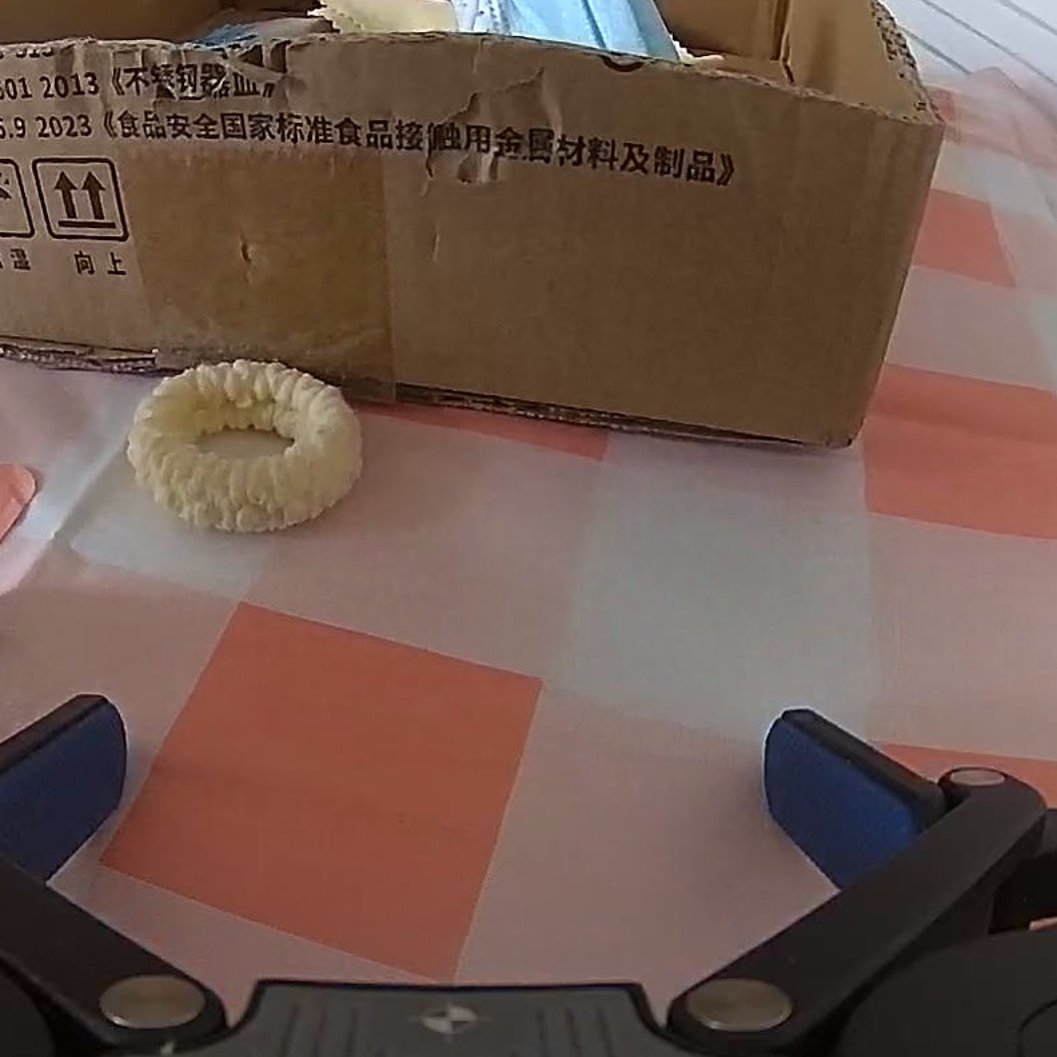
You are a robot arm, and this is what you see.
To push the cream scrunchie off the nearer of the photo's left and right edges, which side of it do I poke, right or left?
1: left
2: right
-> 2
Would you need to add to the cream scrunchie's x-coordinate to reach the centre's x?
1: yes
2: no
-> 1
